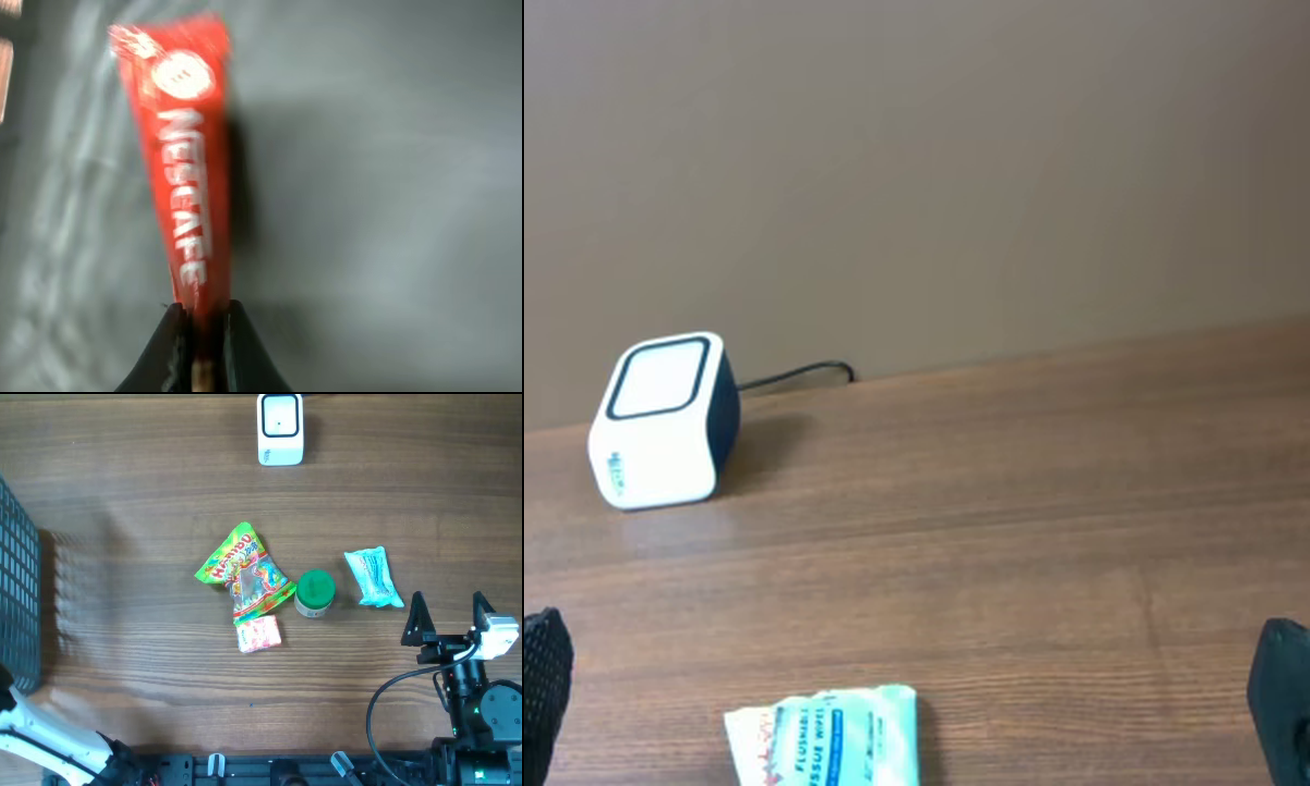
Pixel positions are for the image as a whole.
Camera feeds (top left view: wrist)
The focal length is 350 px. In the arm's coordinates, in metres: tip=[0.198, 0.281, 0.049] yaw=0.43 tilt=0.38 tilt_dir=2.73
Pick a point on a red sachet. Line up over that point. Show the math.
Red sachet: pixel (185, 164)
Going straight down, the gripper lands at: (229, 276)
Offset right in the picture: about -0.008 m
Offset up in the picture: about 0.042 m
Picture right, in the arm's axes = (cos(yaw), sin(yaw)) = (cos(0.43), sin(0.43)) = (0.909, 0.417)
Picture up, in the arm's axes = (-sin(yaw), cos(yaw)) = (-0.417, 0.909)
Move = offset right * picture right + offset up * picture up = -0.008 * (0.909, 0.417) + 0.042 * (-0.417, 0.909) = (-0.025, 0.035) m
Target = tip + move = (0.198, 0.281) + (-0.025, 0.035) = (0.173, 0.316) m
Distance to move = sqrt((-0.025)^2 + 0.035^2) = 0.043 m
Already lined up (within 0.02 m)? 0.043 >= 0.02, so no
